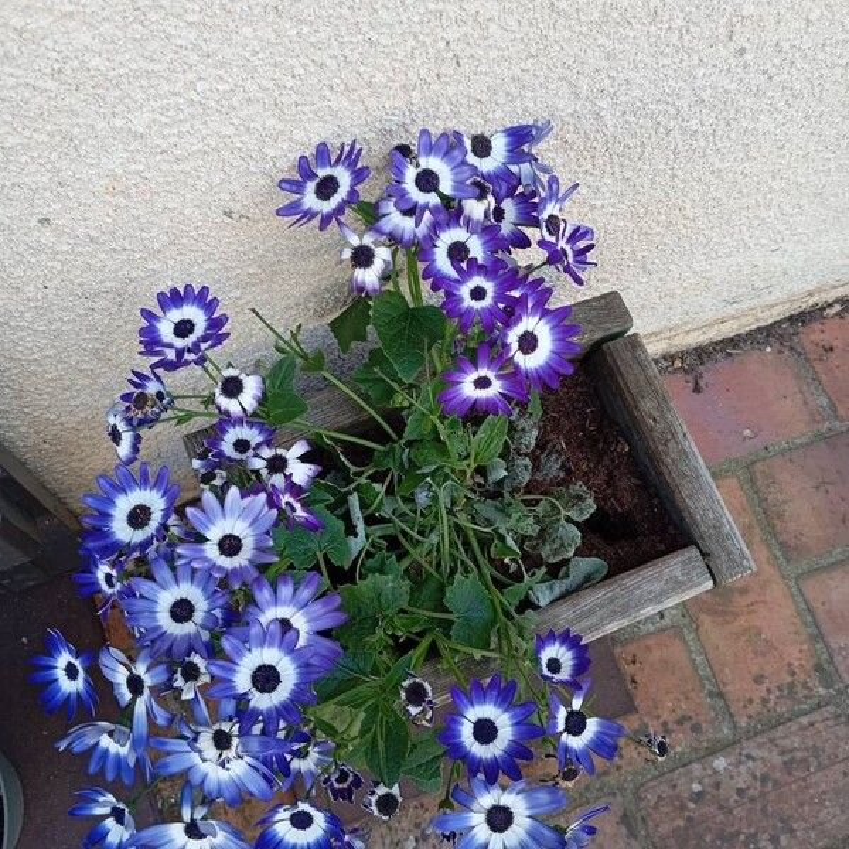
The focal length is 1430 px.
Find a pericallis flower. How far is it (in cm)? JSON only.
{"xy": [268, 674], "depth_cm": 76.7}
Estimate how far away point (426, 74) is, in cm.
82.7
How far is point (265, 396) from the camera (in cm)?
86.9
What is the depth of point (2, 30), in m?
0.72
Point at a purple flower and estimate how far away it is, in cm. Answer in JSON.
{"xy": [324, 186], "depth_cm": 82.9}
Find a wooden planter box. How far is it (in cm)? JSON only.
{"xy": [657, 463], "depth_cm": 100.2}
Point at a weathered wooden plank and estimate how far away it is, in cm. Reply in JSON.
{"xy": [348, 415], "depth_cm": 99.1}
